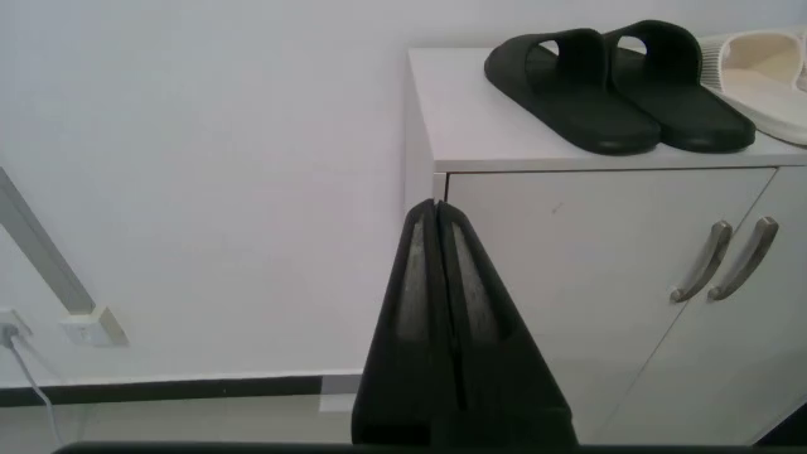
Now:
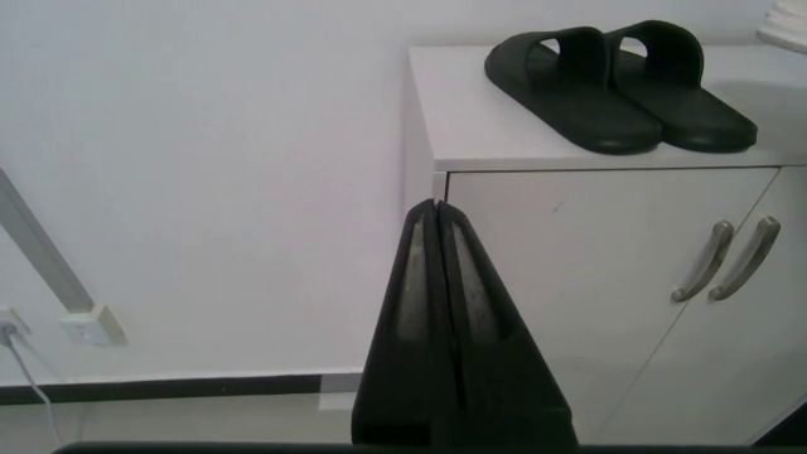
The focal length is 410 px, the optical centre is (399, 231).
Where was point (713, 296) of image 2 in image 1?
[711, 297]
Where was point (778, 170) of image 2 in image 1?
[775, 171]
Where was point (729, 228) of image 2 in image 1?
[727, 229]
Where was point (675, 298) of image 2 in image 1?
[674, 298]
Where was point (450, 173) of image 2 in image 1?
[450, 174]
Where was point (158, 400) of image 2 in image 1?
[158, 401]
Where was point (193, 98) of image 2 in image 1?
[194, 100]
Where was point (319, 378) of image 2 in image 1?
[320, 380]
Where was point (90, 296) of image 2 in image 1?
[91, 298]
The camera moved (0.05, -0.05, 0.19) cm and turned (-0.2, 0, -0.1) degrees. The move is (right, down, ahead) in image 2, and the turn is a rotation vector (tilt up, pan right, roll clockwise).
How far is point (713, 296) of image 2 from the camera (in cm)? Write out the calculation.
In image 1: (711, 297)
Lens distortion: small
With the camera's turn undone = (711, 297) rotated by (0.2, 0, 0.1) degrees = (711, 296)
Shift in x = 711 - 713 = -2 px, too small to triangulate
Estimated depth ≈ 37.9 cm
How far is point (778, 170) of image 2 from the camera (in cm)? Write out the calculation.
In image 1: (775, 171)
Lens distortion: too large to triangulate
Estimated depth ≈ 30.2 cm
